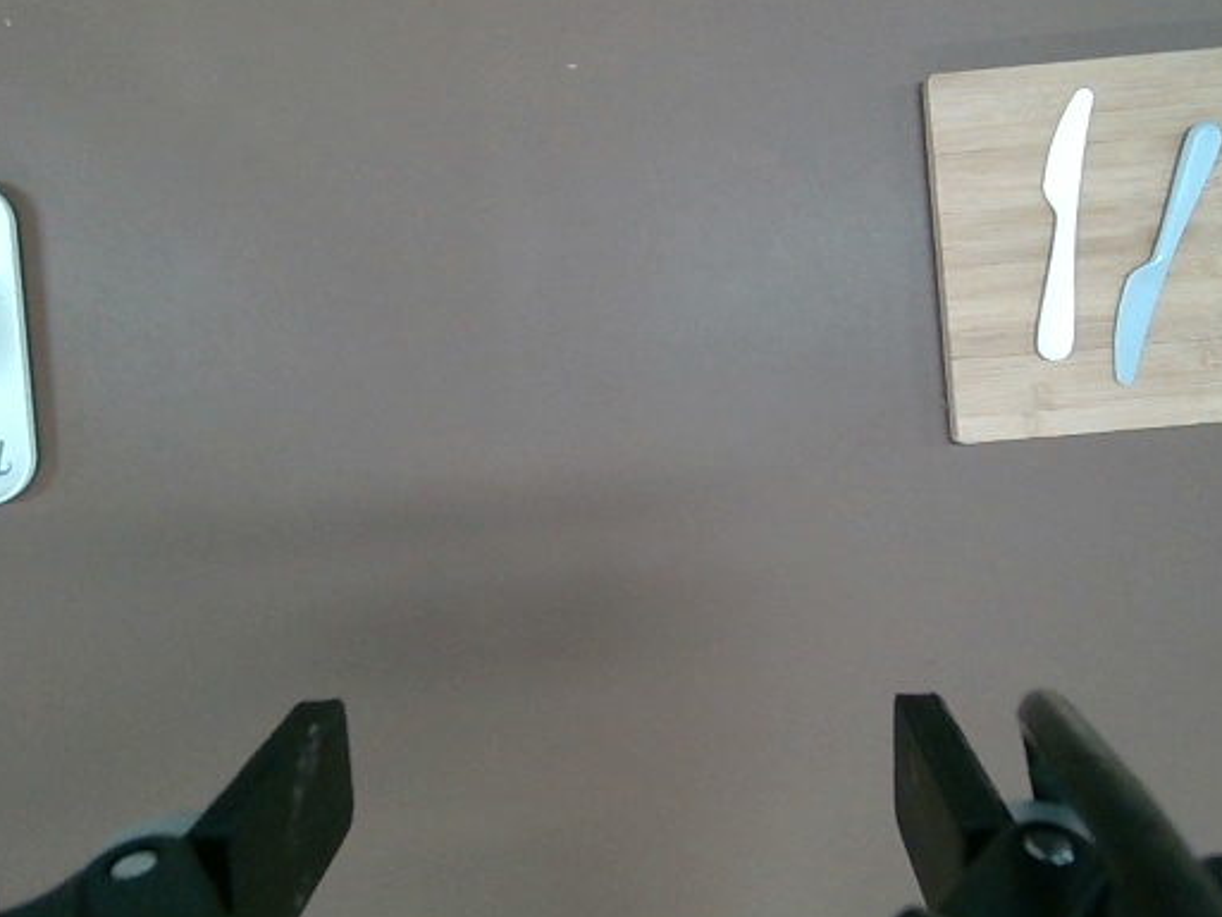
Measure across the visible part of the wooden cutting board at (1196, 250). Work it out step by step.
True span ≈ 23.7 cm
Endpoints: (1179, 53), (1211, 422)
Apparent span = √((1211 - 1179)² + (422 - 53)²) = 370 px
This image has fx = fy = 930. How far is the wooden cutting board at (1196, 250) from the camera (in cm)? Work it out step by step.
Depth = focal length × true span / apparent span = 930 × 23.7 / 370 = 59.6 cm
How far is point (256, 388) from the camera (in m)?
0.62
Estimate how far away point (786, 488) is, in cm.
61.1
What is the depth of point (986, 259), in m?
0.59
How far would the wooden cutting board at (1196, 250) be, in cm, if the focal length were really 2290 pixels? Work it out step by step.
Depth = focal length × true span / apparent span = 2290 × 23.7 / 370 = 146.7 cm
